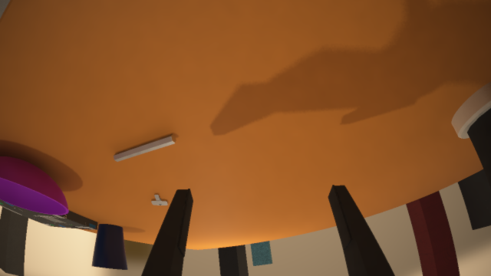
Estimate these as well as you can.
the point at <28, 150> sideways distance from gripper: Left by 8in.
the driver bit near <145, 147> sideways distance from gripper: Left by 3in.
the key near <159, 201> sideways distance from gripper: Left by 5in.
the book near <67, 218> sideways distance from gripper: Left by 13in.
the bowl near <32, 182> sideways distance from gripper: Left by 8in.
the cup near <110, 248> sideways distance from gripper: Left by 11in.
